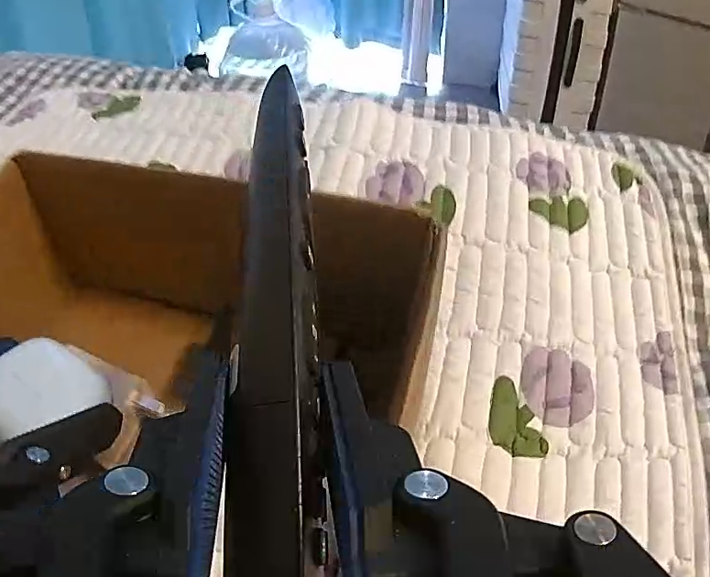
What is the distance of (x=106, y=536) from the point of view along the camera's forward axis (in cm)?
6.3

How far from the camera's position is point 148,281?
0.31 meters

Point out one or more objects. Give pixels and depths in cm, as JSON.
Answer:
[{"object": "black remote", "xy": [276, 383], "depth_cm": 10.2}, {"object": "quilted bed", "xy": [596, 310], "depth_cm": 32.6}]

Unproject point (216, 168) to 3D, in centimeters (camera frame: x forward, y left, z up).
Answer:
(39.1, 9.9, 8.6)

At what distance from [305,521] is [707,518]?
0.827 ft

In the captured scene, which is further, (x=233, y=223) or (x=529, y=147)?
(x=529, y=147)

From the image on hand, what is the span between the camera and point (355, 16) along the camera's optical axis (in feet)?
6.55

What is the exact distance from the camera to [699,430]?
0.881 ft

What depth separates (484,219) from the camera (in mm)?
366

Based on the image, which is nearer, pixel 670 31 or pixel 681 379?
pixel 681 379

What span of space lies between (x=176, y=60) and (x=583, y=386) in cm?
200.5

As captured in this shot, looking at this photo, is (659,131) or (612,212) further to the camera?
(659,131)

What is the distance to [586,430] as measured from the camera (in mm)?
278

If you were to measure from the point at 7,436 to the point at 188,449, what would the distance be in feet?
0.40

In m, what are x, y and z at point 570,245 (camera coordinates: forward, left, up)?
(0.354, -0.143, 0.025)

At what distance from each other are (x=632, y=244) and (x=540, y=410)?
145 millimetres

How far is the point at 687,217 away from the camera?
366 mm

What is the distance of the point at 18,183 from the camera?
0.26 metres
